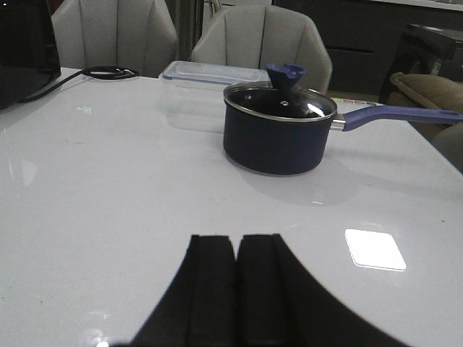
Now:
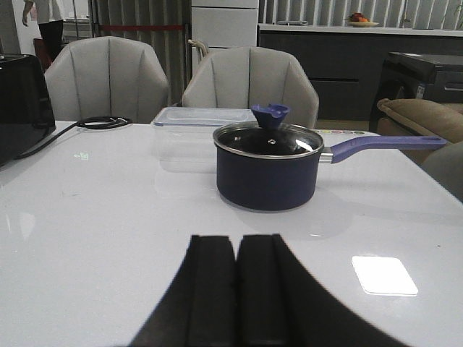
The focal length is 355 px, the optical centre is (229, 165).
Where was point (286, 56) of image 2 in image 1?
[303, 17]
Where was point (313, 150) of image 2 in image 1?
[325, 115]
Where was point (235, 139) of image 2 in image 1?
[246, 97]
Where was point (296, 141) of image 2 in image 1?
[309, 105]
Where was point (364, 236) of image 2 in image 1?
[368, 206]
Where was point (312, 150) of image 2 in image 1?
[325, 116]
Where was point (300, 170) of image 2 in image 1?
[310, 135]
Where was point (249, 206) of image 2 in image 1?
[254, 168]
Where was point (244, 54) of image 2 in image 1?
[259, 12]
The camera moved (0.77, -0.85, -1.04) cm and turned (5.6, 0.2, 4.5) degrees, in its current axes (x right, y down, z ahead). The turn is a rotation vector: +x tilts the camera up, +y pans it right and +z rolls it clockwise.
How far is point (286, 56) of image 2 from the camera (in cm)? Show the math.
Same point in image 1: (303, 17)
Lens distortion: small
Corrected for the turn = (303, 17) rotated by (-5.6, -0.2, -4.5) degrees = (289, 51)
Shift in y = 51 - 56 = -5 px, too small to triangulate
Depth ≈ 135.5 cm
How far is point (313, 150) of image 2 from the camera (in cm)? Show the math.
Same point in image 1: (325, 115)
Lens distortion: small
Corrected for the turn = (325, 115) rotated by (-5.6, -0.2, -4.5) degrees = (320, 143)
Shift in x = 320 - 313 = 7 px, too small to triangulate
Depth ≈ 52.4 cm
